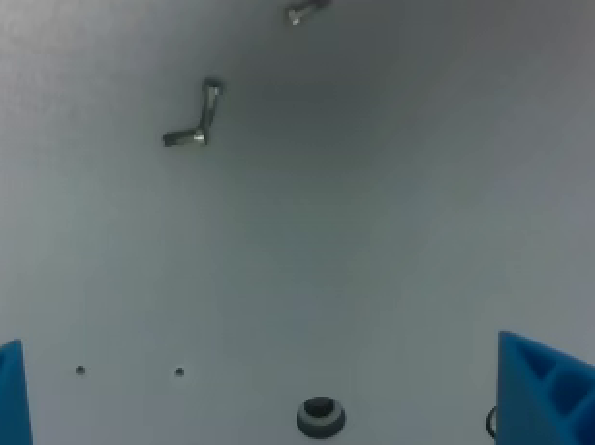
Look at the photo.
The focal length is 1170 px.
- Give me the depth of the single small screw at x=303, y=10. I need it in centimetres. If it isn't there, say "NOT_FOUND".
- The single small screw at x=303, y=10 sits about 38.2 centimeters away.
